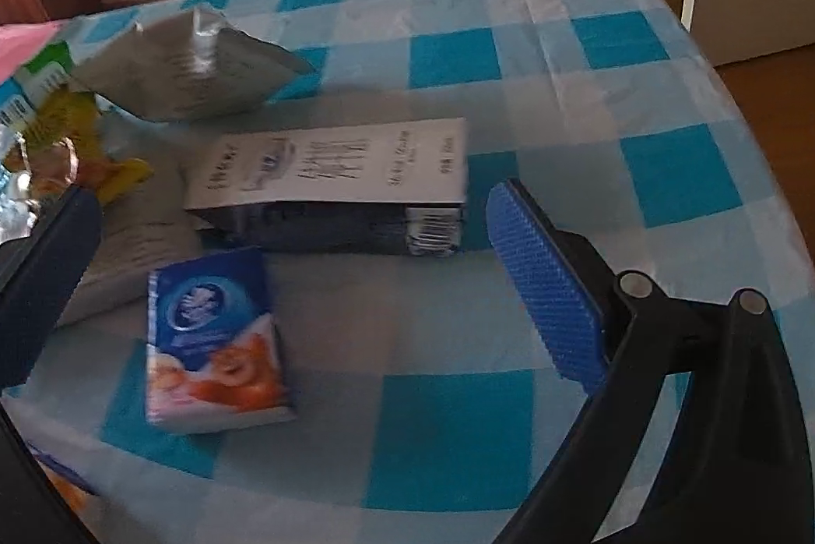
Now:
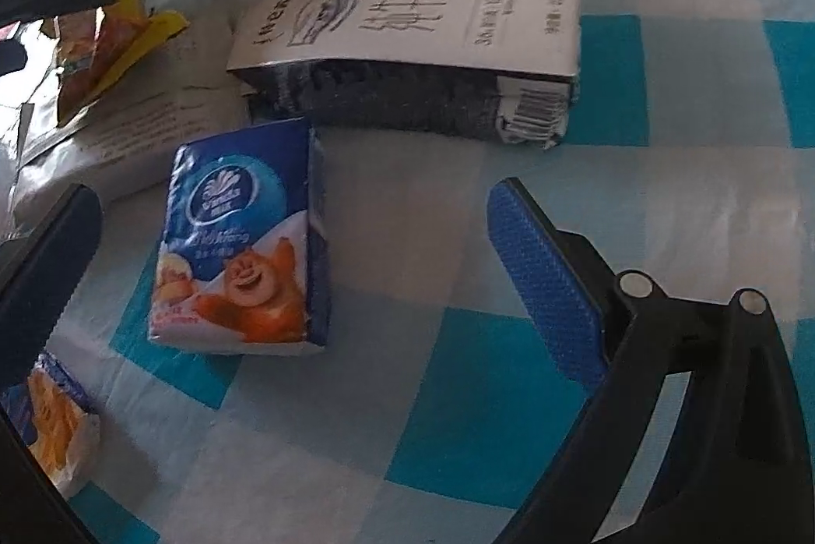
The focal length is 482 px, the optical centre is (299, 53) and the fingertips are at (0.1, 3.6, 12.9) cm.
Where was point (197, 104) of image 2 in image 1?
[159, 237]
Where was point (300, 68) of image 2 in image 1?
[253, 208]
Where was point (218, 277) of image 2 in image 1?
[206, 367]
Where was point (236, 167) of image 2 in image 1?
[208, 285]
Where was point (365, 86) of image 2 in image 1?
[305, 220]
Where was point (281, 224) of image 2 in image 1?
[253, 324]
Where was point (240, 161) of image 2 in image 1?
[211, 280]
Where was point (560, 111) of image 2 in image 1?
[454, 228]
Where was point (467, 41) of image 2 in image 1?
[382, 184]
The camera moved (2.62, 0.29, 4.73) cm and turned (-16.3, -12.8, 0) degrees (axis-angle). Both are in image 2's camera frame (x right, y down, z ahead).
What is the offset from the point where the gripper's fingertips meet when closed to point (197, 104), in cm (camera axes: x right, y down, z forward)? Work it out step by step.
Same point in image 1: (159, 237)
Lens distortion: too large to triangulate
Depth by eye ≈ 19.7 cm
Right of the camera = (x − centre x) × depth ÷ focal length = (197 − 299) × 19.7 ÷ 482 = -4.2 cm
Down from the camera = (y − centre y) × depth ÷ focal length = (104 − 53) × 19.7 ÷ 482 = 2.1 cm
From the fingertips = (right, down, depth) − fingertips = (-4.2, 2.1, 19.7) − (0.1, 3.6, 12.9) = (-4.3, -1.5, 6.8) cm
If I closed now, would that point be between the fingertips? no
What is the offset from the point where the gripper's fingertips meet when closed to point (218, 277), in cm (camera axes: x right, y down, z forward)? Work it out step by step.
Same point in image 1: (206, 367)
Lens distortion: too large to triangulate
Depth by eye ≈ 12.8 cm
Right of the camera ≈ -2.4 cm
Down from the camera ≈ 6.5 cm
From the fingertips = (right, down, depth) − fingertips = (-2.4, 6.5, 12.8) − (0.1, 3.6, 12.9) = (-2.5, 2.9, -0.1) cm
If I closed now, would that point be between the fingertips? no
